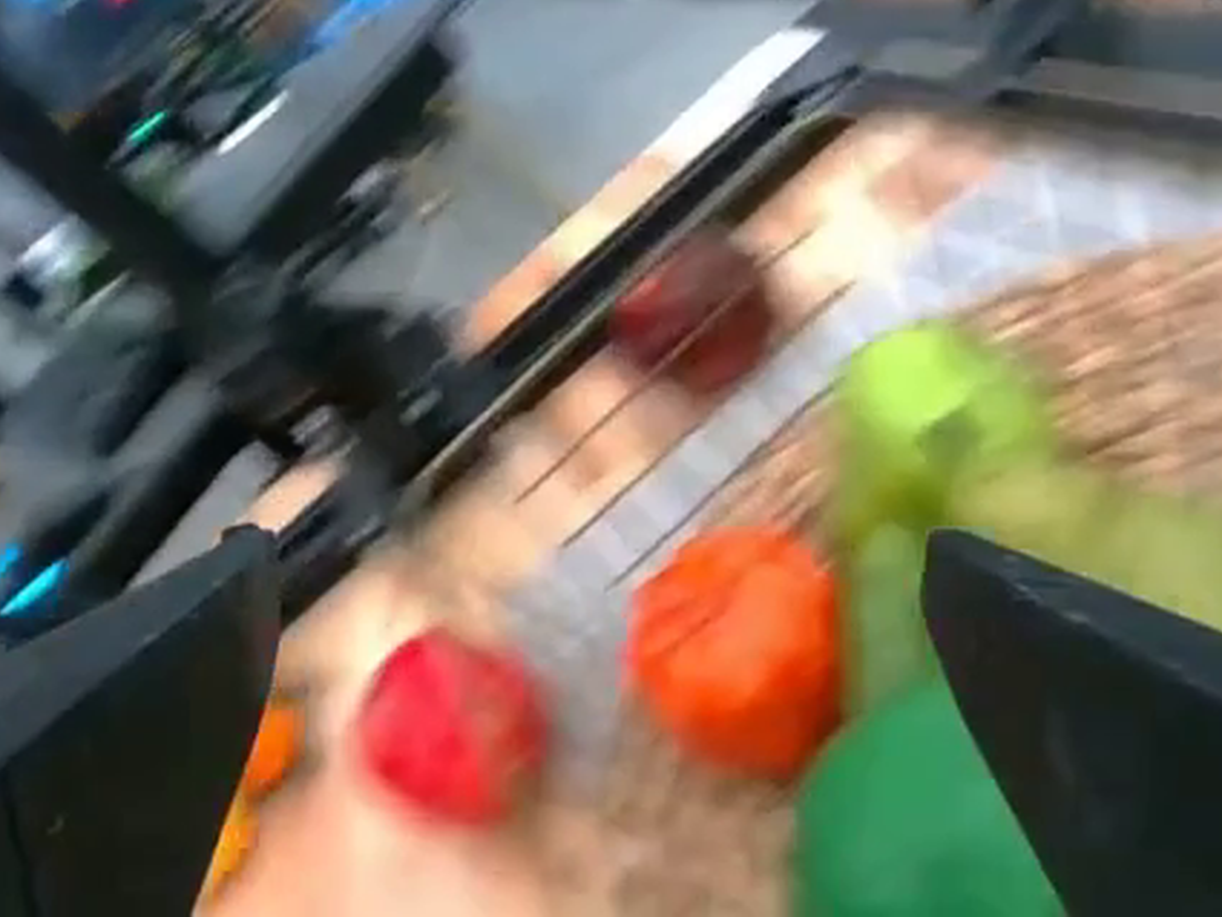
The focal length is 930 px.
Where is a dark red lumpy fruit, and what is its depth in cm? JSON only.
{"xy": [697, 317], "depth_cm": 45.2}
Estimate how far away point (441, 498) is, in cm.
59.2
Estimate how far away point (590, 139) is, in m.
2.987
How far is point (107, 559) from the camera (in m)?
0.751
